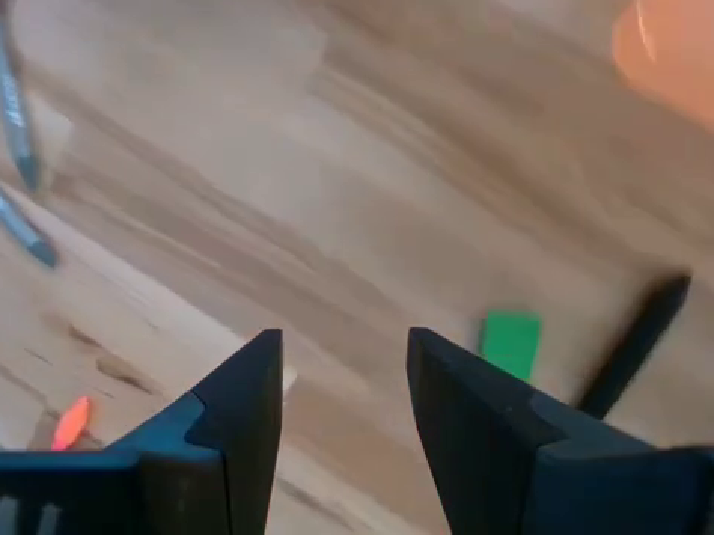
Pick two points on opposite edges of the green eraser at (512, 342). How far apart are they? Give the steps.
Physical size ≈ 2.3 cm
Endpoints: (480, 335), (538, 349)
Size in pixels = √((538 - 480)² + (349 - 335)²) = 60 px
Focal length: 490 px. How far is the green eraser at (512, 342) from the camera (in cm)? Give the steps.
Distance = focal length × physical size / size in pixels = 490 × 2.3 / 60 = 18.8 cm
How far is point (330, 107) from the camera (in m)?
0.192
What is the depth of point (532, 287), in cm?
18.7
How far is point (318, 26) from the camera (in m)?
0.188
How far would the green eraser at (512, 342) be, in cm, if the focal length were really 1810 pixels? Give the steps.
Distance = focal length × physical size / size in pixels = 1810 × 2.3 / 60 = 69.4 cm
